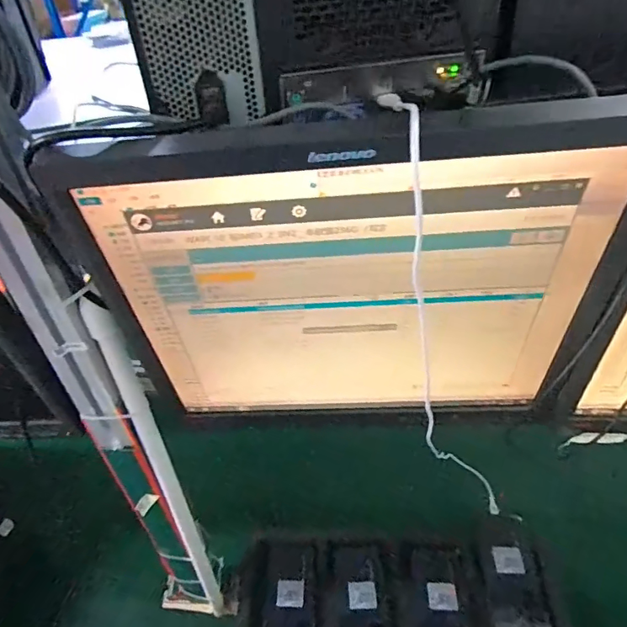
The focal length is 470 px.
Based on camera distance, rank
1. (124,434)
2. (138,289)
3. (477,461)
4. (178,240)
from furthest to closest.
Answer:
1. (477,461)
2. (124,434)
3. (138,289)
4. (178,240)

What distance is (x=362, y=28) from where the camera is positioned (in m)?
0.332

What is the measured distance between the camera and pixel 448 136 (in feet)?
0.907

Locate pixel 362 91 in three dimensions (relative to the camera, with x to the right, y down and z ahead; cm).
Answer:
(3.7, -17.6, 36.3)

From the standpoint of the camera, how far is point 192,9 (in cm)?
30.5

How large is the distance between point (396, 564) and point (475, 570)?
4.74 inches

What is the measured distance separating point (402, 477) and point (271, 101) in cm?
69.4

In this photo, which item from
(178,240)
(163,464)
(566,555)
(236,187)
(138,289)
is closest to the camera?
(236,187)

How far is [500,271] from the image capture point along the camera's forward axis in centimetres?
33.6

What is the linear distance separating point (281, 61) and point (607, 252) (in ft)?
0.863

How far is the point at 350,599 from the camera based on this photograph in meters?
0.738

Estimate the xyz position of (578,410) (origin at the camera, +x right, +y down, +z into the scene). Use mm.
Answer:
(246, 88, 454)

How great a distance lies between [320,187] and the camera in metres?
0.281

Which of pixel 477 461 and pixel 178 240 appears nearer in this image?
pixel 178 240

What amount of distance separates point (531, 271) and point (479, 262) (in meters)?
0.040

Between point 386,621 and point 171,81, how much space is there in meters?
0.763

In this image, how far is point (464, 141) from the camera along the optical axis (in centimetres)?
27.8

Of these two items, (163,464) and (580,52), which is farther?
(163,464)

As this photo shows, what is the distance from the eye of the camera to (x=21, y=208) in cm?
28.9

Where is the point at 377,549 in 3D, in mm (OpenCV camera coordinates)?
(101, 382, 787)

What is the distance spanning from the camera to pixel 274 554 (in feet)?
2.569

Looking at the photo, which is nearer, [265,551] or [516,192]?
[516,192]

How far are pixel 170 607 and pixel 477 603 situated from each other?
478 mm
